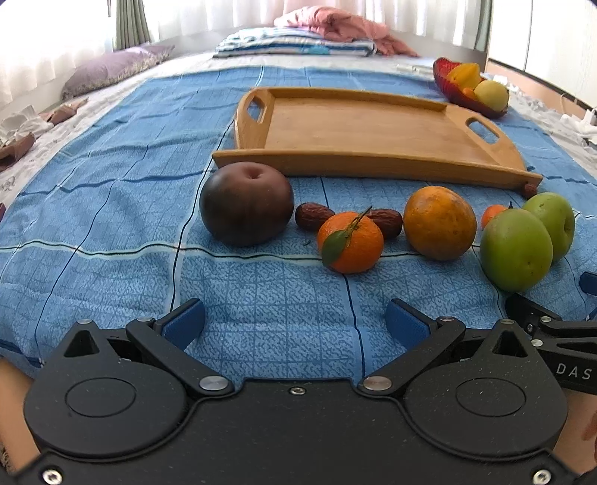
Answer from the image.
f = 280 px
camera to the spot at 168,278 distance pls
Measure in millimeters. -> 160 millimeters or so.
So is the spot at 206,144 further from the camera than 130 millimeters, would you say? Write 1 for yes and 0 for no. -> 1
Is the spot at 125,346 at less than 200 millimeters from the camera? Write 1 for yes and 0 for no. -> 1
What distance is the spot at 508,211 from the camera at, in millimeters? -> 150 millimeters or so.
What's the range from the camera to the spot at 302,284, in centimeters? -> Close to 15.9 centimeters.
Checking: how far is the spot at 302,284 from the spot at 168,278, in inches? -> Approximately 3.3 inches.
